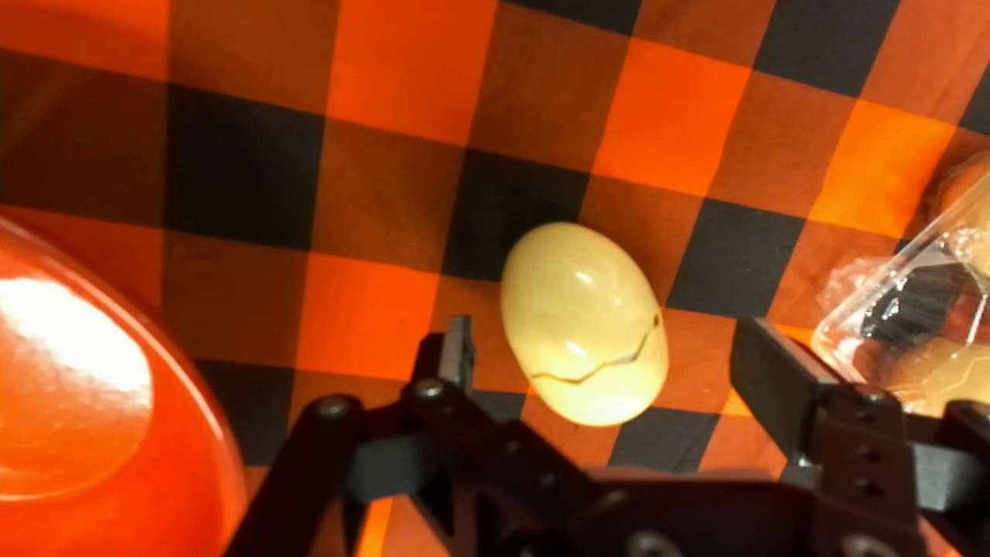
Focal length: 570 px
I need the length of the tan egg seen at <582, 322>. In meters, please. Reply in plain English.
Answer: It's about 0.06 metres long.
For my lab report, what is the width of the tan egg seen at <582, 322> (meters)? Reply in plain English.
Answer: 0.04 metres
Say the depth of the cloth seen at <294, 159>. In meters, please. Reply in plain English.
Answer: 0.16 metres or so.
